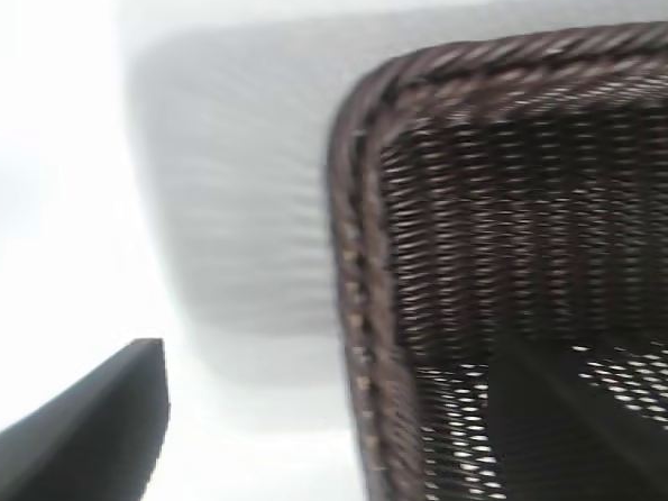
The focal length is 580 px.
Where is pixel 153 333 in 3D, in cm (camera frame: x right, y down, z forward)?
(-9.3, 4.3, 30.1)

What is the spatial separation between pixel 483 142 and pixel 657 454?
0.758 ft

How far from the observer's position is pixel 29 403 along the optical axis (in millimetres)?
299

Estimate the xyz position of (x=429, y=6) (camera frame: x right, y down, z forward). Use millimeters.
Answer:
(48, -122, 288)

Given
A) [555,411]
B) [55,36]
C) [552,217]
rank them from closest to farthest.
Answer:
[555,411]
[55,36]
[552,217]

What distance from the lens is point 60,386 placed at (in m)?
0.300

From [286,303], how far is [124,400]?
21.3cm

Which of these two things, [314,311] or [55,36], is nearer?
[55,36]

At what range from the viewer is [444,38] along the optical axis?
0.963 feet

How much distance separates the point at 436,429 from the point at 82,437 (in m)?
0.224

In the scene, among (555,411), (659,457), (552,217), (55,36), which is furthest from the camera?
(552,217)

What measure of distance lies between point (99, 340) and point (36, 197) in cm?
7.8

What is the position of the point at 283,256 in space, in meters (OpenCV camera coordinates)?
(-0.026, 0.003, 0.303)

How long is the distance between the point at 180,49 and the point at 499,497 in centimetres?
24.7

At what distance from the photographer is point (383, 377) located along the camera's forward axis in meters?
0.298

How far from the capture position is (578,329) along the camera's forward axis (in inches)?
12.38

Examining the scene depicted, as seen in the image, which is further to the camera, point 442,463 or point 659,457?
point 442,463

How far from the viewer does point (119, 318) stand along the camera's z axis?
0.297 m

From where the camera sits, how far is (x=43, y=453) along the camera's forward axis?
0.244 ft

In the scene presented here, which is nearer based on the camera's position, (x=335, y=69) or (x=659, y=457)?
(x=659, y=457)

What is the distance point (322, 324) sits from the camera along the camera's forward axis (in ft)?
1.026

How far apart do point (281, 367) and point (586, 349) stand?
0.164 metres

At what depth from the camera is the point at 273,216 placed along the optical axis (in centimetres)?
29.7
